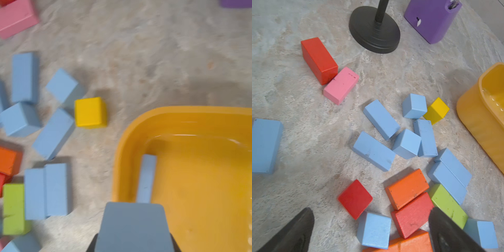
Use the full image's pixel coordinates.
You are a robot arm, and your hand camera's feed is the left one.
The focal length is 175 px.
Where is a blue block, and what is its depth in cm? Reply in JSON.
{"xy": [134, 229], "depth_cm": 7.4}
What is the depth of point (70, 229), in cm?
23.2
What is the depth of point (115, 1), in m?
0.241
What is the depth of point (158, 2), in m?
0.232
